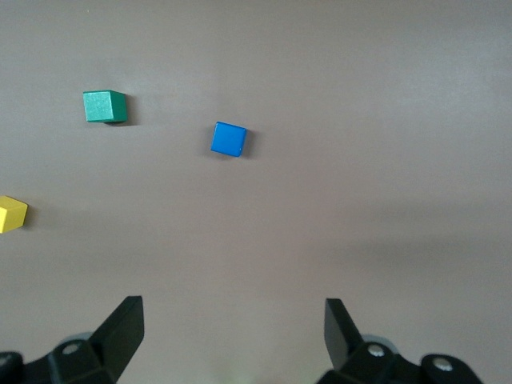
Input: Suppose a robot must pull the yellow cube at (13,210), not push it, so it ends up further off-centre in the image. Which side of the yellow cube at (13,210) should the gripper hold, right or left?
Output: left
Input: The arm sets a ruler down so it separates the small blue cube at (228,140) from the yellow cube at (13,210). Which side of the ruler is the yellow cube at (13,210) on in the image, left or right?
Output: left
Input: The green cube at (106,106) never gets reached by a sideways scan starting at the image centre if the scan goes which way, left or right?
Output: right
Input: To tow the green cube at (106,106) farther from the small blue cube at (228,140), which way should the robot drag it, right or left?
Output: left
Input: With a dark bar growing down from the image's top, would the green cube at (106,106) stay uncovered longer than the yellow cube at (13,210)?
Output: no
